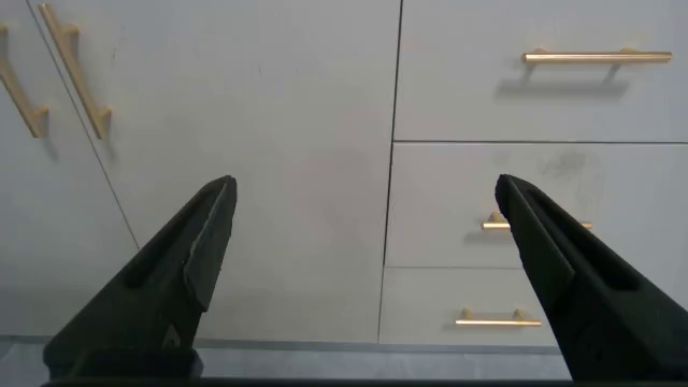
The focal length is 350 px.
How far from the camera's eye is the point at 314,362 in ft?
2.326

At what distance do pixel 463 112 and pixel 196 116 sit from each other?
0.361m

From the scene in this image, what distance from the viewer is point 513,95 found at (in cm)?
44.6

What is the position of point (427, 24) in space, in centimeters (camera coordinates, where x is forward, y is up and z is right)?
(39.7, 19.1, 9.6)

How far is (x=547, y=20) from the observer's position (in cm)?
39.1

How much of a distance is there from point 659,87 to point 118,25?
0.649m

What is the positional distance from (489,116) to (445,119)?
0.058m

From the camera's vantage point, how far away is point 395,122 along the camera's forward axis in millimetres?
469

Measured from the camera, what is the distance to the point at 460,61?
1.392 feet

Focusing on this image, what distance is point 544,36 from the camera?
402 millimetres

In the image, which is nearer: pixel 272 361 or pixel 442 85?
pixel 442 85

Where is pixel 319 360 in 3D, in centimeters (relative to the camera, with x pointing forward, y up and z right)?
(71.2, -33.7, -4.5)

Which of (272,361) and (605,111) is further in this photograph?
(272,361)

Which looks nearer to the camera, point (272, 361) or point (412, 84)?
point (412, 84)

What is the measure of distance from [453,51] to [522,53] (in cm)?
8.2

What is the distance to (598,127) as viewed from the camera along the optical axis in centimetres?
46.0

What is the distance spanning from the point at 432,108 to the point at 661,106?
28.3cm

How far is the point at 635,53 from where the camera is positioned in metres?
0.400

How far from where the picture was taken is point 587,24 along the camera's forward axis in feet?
1.283

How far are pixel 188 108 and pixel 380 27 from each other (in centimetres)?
27.4

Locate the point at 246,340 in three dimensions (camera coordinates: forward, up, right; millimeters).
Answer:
(767, -319, -207)
